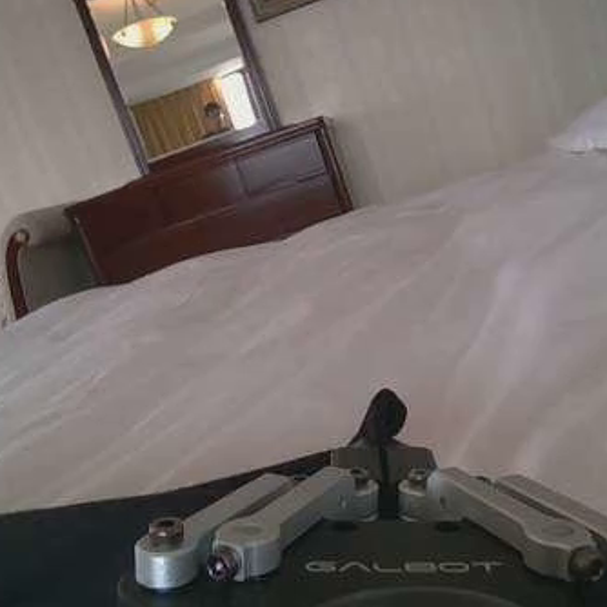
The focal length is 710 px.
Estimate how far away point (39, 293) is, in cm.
291.8
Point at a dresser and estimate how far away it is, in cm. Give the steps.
Position in the image: (209, 199)
Edge pixels: (78, 238), (337, 165)
Apparent size = √((337 - 78)² + (238 - 165)²) = 269 px
Physical size ≈ 115.2 cm
Distance = focal length · physical size / apparent size = 710 · 115.2 / 269 = 304.1 cm
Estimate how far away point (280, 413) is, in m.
0.438
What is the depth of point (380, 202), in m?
3.389
